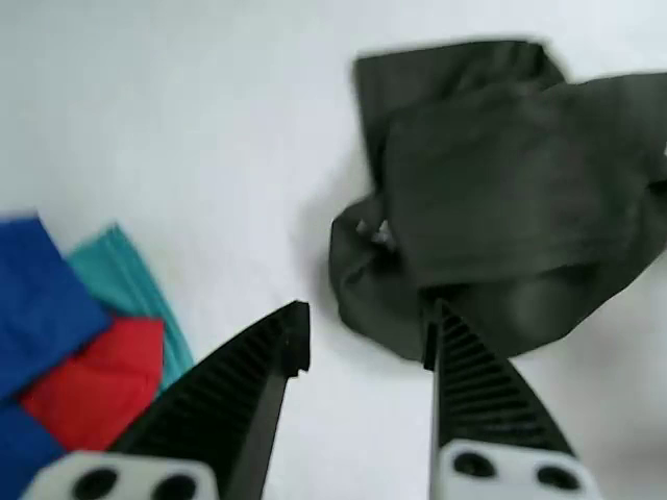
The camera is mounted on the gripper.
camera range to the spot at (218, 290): 30.6 cm
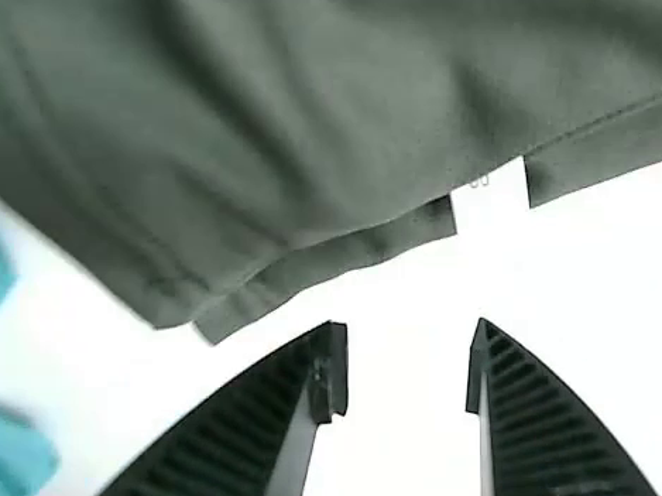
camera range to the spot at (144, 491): 8.6 cm
